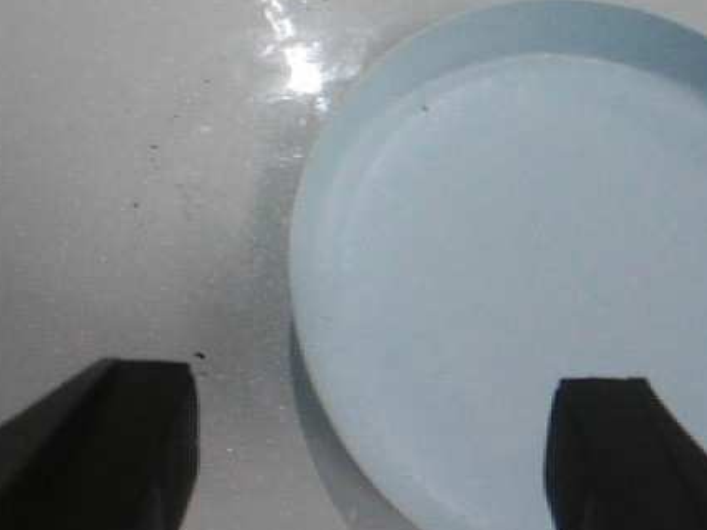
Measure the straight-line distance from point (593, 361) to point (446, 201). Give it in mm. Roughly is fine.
Looks like 71 mm.

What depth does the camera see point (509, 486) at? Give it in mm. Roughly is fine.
Estimated at 245 mm.

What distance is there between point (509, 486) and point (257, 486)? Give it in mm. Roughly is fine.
They're about 75 mm apart.

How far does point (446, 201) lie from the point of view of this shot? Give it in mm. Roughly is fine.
272 mm, roughly.

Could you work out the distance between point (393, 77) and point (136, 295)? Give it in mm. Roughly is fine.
Roughly 115 mm.

